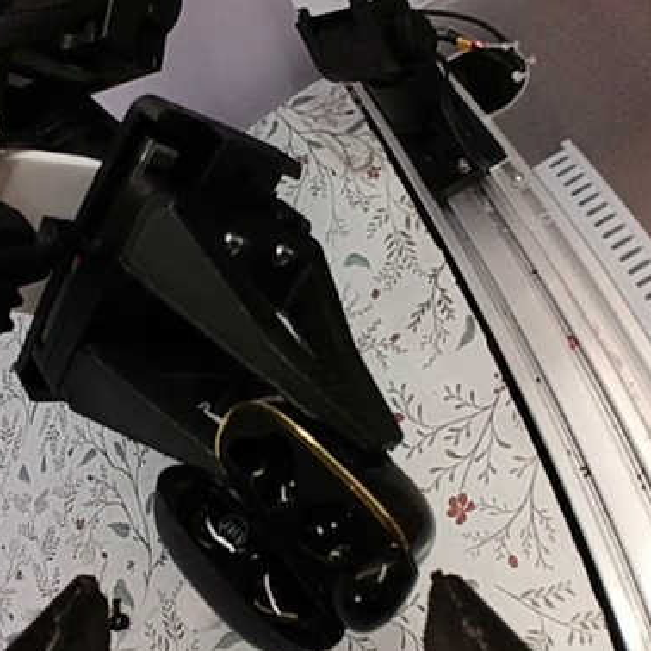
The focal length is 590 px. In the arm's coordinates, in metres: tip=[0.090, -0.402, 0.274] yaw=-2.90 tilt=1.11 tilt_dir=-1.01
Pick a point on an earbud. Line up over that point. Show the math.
Earbud: at (371, 591)
Going straight down, the gripper lands at: (322, 609)
Gap right in the picture ≈ 0.013 m
Gap up in the picture ≈ 0.003 m
Picture right, in the arm's axes = (cos(yaw), sin(yaw)) = (cos(-2.90), sin(-2.90)) = (-0.971, -0.239)
Picture up, in the arm's axes = (-sin(yaw), cos(yaw)) = (0.239, -0.971)
Move = gap right × picture right + gap up × picture up = 0.013 × (-0.971, -0.239) + 0.003 × (0.239, -0.971) = (-0.012, -0.006) m
New position = tip + move = (0.090, -0.402) + (-0.012, -0.006) = (0.078, -0.408) m
Distance to move = √((-0.012)² + (-0.006)²) = 0.013 m
Lined up already (within 0.02 m)? 0.013 < 0.02, so yes
